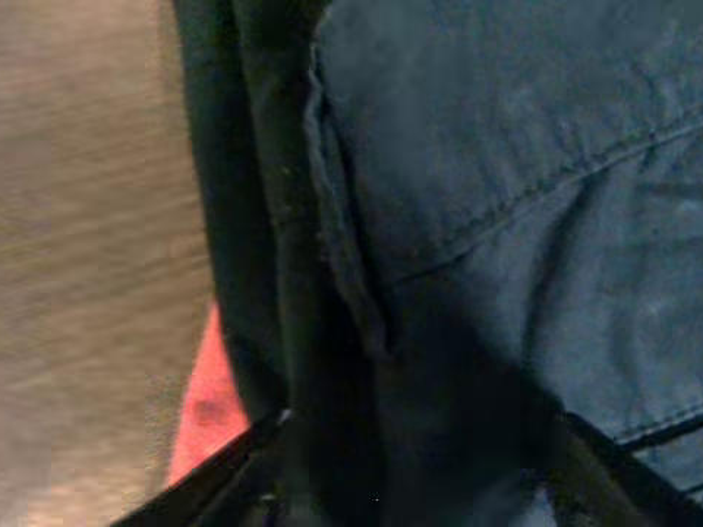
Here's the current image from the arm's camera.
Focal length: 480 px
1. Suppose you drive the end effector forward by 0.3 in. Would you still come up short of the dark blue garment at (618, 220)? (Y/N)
Y
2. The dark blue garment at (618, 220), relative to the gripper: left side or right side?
To grasp the dark blue garment at (618, 220), the jaws have to slide right.
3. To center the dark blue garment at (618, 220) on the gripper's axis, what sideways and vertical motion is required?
The sideways and vertical offset from the gripper's axis to the dark blue garment at (618, 220) is 1.6 in right and 1.5 in up.
